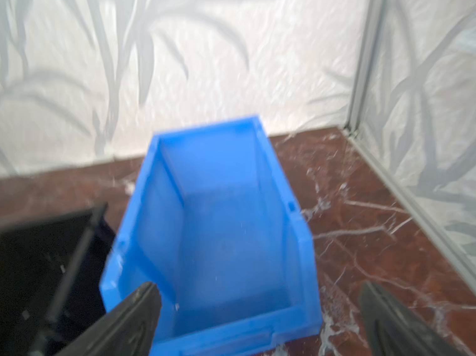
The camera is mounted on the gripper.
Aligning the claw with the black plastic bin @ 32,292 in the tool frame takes 27.1 cm left and 14.7 cm down.
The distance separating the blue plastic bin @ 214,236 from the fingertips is 21.6 cm.
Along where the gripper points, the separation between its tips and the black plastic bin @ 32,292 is 9.9 cm.
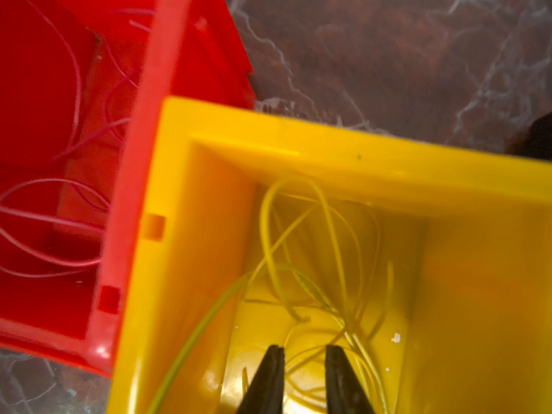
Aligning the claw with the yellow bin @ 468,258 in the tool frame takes 6.5 cm right and 3.0 cm up.
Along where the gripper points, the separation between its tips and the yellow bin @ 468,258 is 1.9 cm.
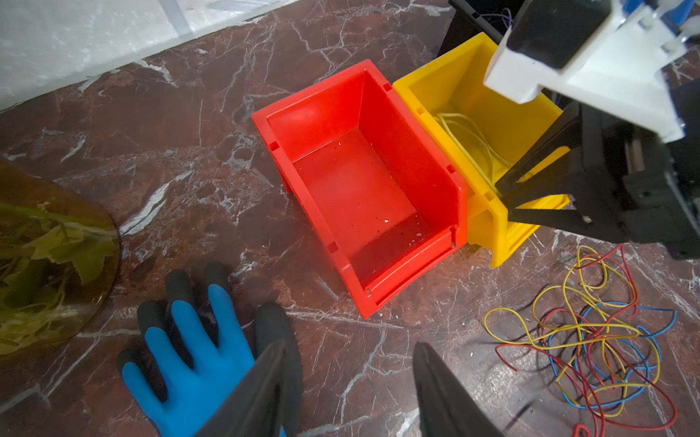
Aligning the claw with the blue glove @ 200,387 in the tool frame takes 11.5 cm left and 10.8 cm down.
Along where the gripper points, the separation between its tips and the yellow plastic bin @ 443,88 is 24.5 cm.
